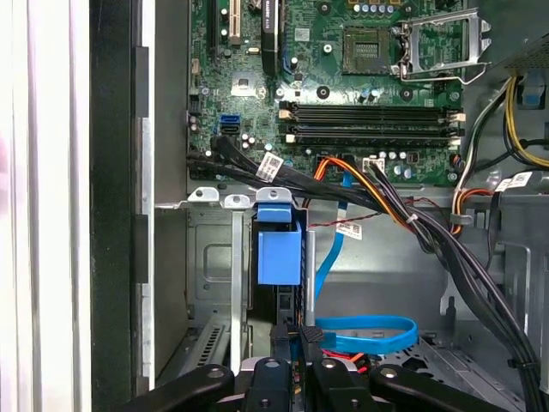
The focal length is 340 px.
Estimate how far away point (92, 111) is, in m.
0.149
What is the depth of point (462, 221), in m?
0.280
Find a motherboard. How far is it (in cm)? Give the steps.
Pixel: (296, 79)
Endpoints: (190, 89), (461, 93)
Size in the image = √((461 − 190)² + (93 − 89)²) = 271 px
True size ≈ 24.3 cm
Distance from the camera = focal length × true size / size in the image = 340 × 24.3 / 271 = 30.5 cm
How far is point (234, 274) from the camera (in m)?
0.171
